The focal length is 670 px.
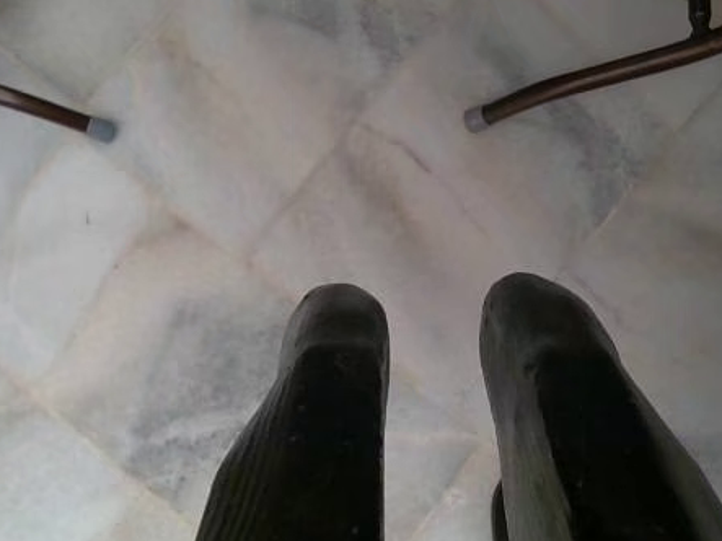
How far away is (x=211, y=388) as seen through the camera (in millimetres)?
708

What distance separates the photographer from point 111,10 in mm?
828

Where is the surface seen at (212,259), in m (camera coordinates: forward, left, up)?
(0.734, 0.161, 0.011)

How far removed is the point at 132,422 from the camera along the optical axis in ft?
2.342

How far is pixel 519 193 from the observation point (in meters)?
0.702

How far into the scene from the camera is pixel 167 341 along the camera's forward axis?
0.725 m

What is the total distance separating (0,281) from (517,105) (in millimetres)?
598

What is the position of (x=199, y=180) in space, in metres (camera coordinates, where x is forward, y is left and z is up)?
(0.755, 0.180, 0.101)

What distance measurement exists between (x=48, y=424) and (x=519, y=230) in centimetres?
54.3

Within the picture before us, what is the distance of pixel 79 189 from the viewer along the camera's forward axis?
2.541 ft

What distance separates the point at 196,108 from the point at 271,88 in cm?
8.9

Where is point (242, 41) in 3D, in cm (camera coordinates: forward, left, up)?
(78.6, 13.9, 26.7)

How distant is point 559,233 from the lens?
0.689 metres

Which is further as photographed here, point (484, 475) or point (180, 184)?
point (180, 184)

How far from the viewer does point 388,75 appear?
750mm

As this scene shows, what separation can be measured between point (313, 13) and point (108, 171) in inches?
11.74

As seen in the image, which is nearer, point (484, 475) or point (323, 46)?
point (484, 475)

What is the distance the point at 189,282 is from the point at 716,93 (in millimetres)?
601

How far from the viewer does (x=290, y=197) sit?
736 millimetres

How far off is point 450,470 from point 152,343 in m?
0.342

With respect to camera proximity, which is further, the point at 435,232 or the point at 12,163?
the point at 12,163
